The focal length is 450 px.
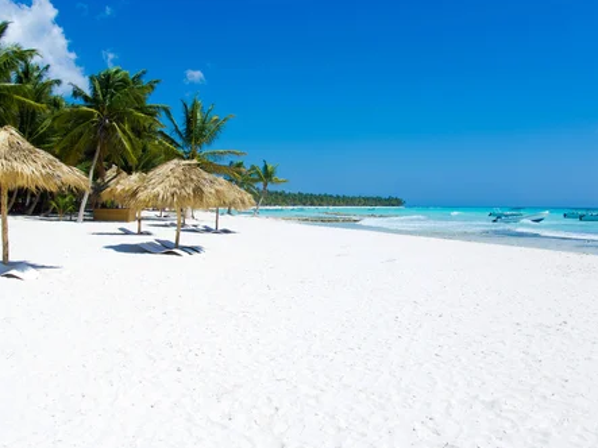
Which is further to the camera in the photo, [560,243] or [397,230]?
[397,230]

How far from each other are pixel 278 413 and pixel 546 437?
162 centimetres

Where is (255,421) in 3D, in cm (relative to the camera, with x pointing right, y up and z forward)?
(-28, -123, 279)

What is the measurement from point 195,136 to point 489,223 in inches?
1139

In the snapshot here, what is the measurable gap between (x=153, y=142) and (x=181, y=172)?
500 inches

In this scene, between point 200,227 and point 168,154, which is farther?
point 168,154

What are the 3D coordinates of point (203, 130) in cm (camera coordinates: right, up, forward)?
(-483, 470, 2197)

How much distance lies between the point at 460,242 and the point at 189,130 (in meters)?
13.5

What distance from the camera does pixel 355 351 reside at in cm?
420

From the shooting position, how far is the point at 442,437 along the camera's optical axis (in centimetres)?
276

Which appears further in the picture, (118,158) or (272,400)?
(118,158)

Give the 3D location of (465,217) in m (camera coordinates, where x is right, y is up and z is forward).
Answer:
(19.92, 0.77, 55.91)

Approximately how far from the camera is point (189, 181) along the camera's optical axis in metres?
10.4

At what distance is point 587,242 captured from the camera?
65.3ft

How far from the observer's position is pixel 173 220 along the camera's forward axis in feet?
76.9

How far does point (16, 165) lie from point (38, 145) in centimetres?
1635

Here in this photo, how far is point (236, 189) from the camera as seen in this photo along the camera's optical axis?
16103mm

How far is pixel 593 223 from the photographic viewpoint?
133 feet

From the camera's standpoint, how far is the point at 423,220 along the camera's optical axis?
45.2 metres

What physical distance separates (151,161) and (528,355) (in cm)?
2688

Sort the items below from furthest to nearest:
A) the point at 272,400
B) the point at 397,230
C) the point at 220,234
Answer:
the point at 397,230 > the point at 220,234 > the point at 272,400

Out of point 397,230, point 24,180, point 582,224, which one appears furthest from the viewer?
point 582,224

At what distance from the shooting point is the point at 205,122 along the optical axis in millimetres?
22063
